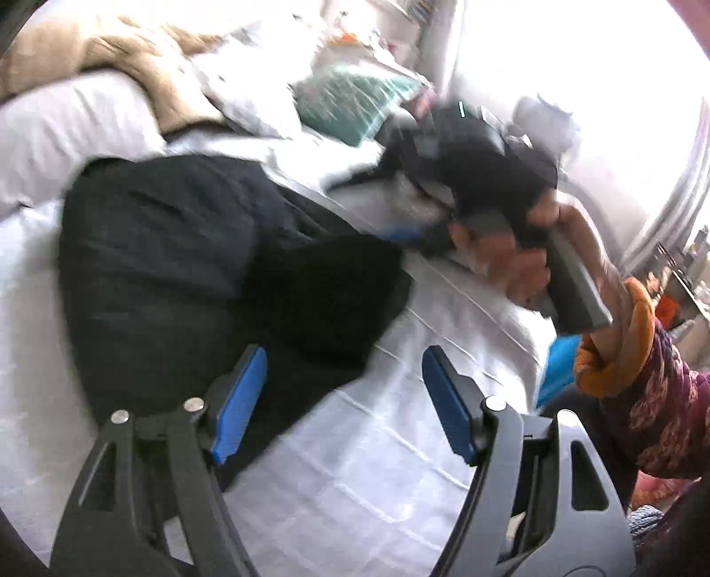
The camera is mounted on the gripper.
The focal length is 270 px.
camera-nearest of the spot at pixel (398, 482) and the spot at pixel (507, 377):
the spot at pixel (398, 482)
range to the spot at pixel (210, 130):
59.8 centimetres
the spot at pixel (387, 358) distance from viewpoint:
27.9 centimetres
the spot at pixel (446, 476) depth from viewpoint:
19.3 centimetres
less depth (the spot at pixel (559, 139) vs the spot at pixel (221, 301)):
the spot at pixel (221, 301)
the spot at pixel (398, 482) → the spot at pixel (221, 301) length:
20.9 centimetres
